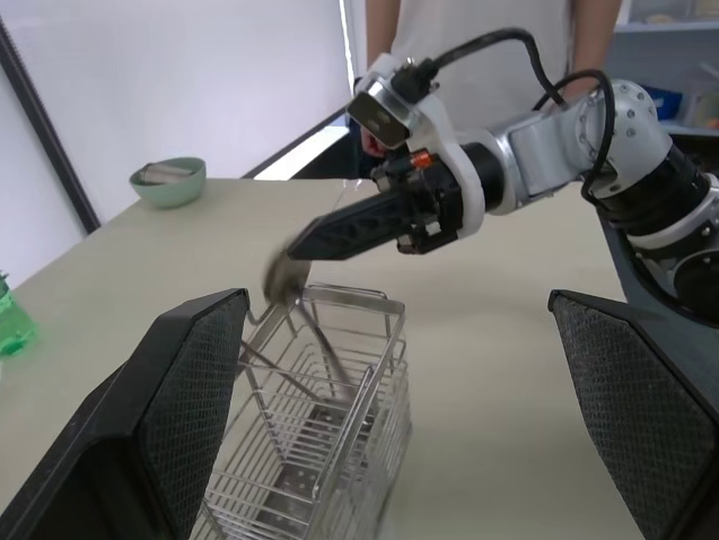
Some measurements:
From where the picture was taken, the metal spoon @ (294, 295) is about 11.2 in away.
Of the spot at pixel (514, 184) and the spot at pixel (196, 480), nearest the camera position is the spot at pixel (196, 480).
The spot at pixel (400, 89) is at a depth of 9.8 in.
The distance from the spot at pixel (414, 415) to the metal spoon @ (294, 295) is 6.5 in.
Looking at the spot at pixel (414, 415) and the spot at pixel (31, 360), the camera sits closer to the spot at pixel (414, 415).
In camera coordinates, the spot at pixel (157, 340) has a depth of 2.8 in.
